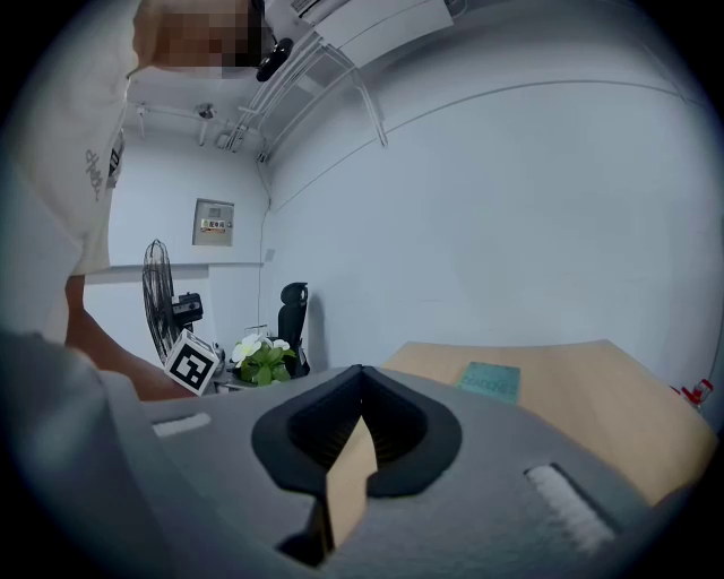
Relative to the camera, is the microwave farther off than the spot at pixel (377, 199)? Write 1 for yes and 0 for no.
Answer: I can't see the microwave here.
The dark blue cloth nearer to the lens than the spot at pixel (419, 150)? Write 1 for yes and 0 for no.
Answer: No dark blue cloth in view, so I can't say.
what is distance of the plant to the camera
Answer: 24.8 centimeters.
